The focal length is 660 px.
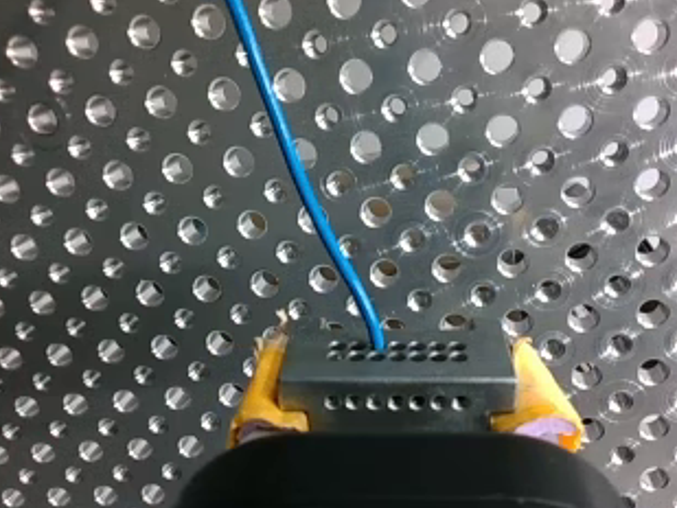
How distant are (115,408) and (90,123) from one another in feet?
0.33

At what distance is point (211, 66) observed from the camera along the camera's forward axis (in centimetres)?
19.9

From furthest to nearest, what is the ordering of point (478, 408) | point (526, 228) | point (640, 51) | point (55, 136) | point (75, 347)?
point (75, 347)
point (55, 136)
point (526, 228)
point (640, 51)
point (478, 408)

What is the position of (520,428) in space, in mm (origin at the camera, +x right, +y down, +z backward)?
(31, 30, -109)

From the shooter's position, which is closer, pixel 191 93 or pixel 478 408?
pixel 478 408

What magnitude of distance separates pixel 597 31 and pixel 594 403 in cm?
11.5

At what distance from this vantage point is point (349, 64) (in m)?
0.19

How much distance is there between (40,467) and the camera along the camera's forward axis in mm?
260

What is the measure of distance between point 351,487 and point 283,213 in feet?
0.46

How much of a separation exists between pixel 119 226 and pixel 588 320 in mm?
154

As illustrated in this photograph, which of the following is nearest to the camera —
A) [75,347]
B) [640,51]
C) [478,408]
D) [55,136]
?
[478,408]

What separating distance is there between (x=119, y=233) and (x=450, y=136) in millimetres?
112

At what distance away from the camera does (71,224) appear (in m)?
0.22

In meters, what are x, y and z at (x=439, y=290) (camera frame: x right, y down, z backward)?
(0.032, 0.011, -0.207)

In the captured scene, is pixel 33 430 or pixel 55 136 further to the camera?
pixel 33 430

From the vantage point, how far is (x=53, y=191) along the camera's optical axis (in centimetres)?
22.2

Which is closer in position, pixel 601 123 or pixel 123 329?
pixel 601 123

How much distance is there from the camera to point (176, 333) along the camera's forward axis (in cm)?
23.0

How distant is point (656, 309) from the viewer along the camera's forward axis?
0.20m

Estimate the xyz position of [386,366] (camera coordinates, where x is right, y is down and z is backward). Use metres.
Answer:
(0.009, 0.020, -0.116)

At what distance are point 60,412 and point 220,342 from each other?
0.07 metres

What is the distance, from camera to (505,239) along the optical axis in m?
0.20

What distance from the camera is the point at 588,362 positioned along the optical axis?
205 millimetres
